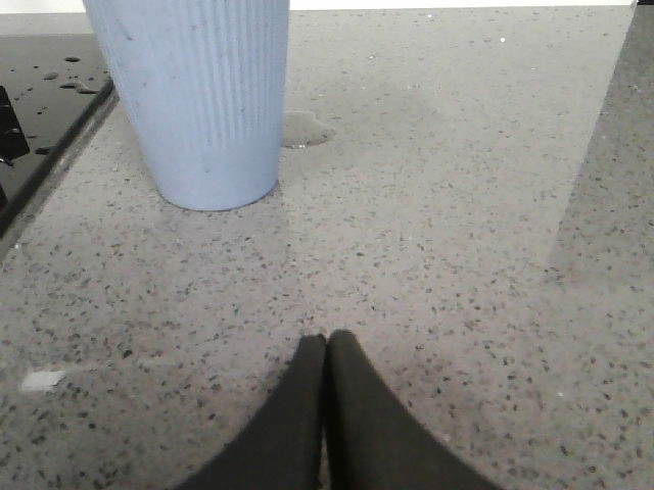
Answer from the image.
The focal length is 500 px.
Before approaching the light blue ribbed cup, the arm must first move 1.8 inches to the left and 2.5 inches up.
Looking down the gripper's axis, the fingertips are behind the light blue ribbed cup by 3.4 inches.
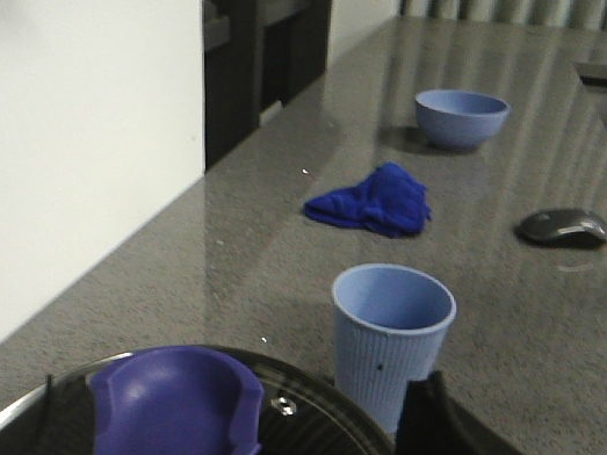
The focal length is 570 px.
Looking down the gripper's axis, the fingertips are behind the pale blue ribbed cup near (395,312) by 11.4 inches.
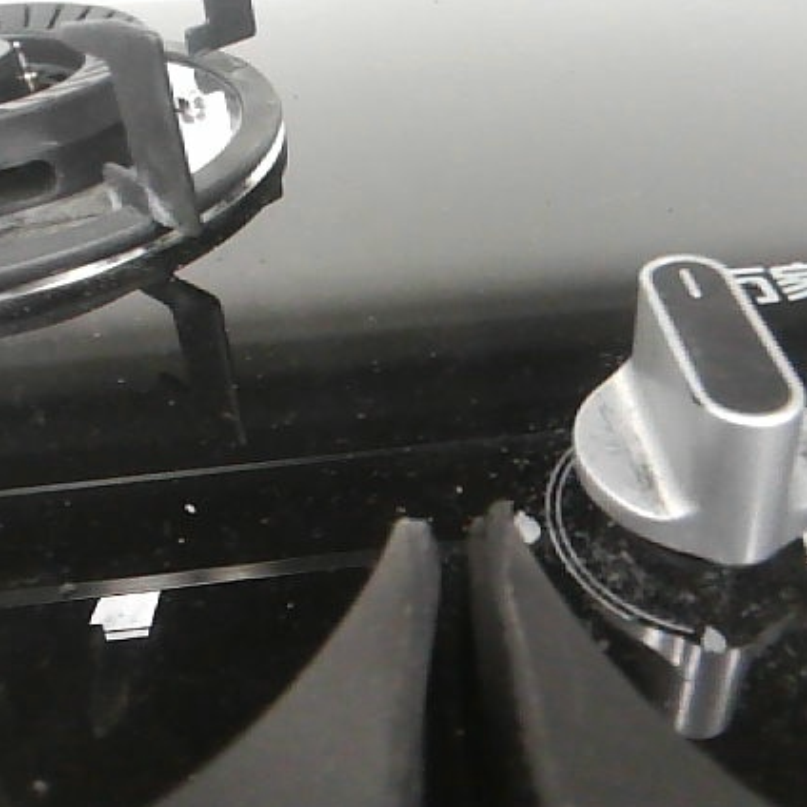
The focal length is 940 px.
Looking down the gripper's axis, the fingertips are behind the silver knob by 0.8 inches.
